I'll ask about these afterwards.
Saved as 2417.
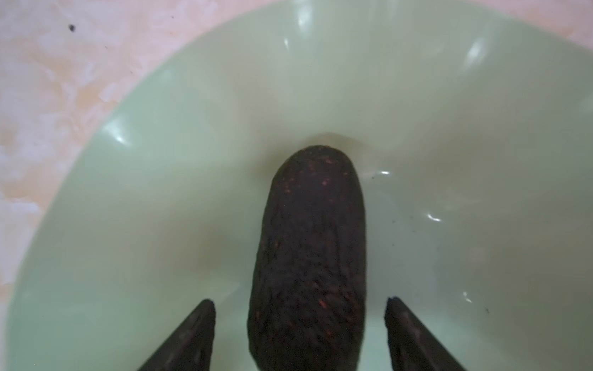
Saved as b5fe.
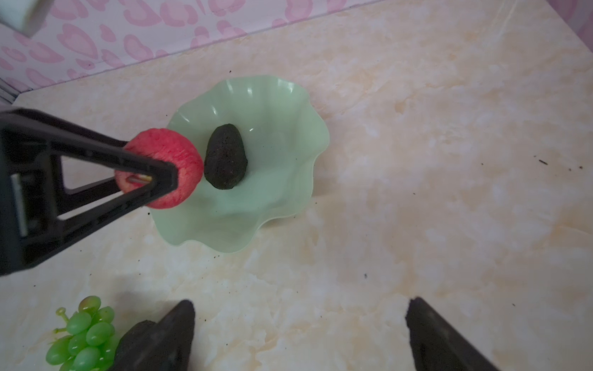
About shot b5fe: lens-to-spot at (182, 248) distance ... 12 in
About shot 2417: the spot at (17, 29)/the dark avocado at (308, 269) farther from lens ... the spot at (17, 29)
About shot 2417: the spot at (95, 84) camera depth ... 6 in
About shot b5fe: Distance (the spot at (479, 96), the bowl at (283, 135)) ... 10 in
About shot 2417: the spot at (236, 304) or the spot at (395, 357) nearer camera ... the spot at (395, 357)
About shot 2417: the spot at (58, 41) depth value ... 6 in
